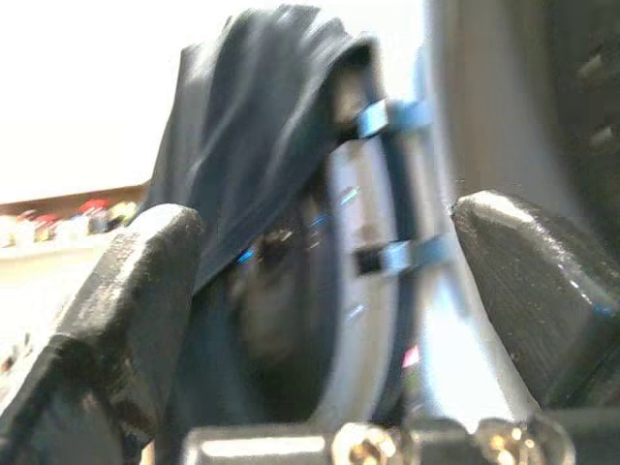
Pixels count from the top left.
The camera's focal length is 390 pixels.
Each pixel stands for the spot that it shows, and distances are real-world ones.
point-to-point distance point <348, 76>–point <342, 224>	9.7 centimetres
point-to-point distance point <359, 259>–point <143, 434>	20.2 centimetres
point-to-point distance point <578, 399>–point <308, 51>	25.3 centimetres
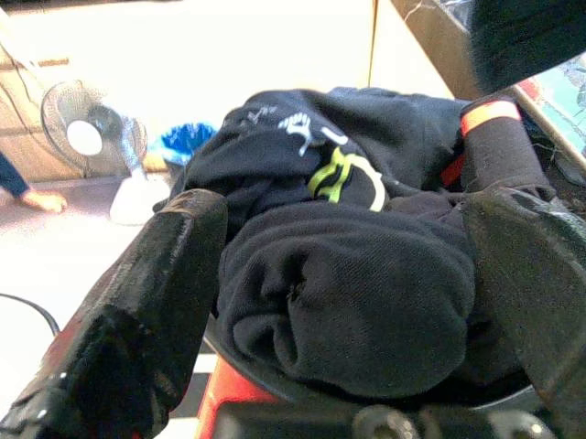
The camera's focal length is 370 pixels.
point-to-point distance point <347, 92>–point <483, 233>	25.8 centimetres
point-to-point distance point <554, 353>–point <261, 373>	12.1 centimetres
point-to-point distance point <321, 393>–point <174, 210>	11.2 centimetres
